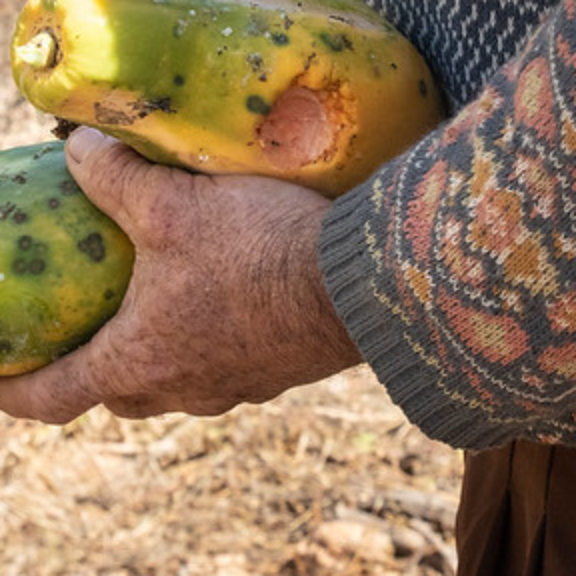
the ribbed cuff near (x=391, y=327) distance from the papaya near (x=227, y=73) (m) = 0.178
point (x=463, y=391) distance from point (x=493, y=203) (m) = 0.088
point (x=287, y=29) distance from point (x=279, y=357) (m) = 0.150
